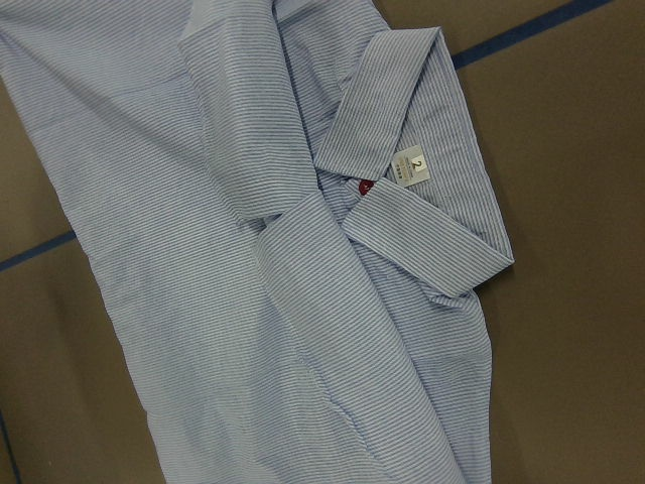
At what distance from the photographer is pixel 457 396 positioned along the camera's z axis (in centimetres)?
32.6

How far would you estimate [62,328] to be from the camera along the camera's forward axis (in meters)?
0.490

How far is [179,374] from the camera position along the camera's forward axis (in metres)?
0.403

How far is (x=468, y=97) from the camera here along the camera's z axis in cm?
31.3

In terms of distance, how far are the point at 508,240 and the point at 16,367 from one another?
54.1 cm

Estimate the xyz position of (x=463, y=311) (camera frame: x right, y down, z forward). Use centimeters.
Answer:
(9.3, 4.7, 31.2)

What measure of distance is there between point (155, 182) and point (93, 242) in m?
0.092

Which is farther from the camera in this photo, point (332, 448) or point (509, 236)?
point (332, 448)

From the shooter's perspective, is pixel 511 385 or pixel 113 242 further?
pixel 113 242

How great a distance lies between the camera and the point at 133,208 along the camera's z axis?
411 mm

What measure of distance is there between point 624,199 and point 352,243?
17.5 centimetres

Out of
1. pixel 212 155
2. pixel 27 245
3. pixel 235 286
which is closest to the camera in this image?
pixel 212 155

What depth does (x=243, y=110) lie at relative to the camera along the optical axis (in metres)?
0.317

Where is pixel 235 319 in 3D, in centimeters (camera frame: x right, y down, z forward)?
(-7.4, 6.5, 38.7)

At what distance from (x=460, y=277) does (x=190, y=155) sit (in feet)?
0.758

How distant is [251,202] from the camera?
0.322 m

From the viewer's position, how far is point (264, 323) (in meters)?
0.377
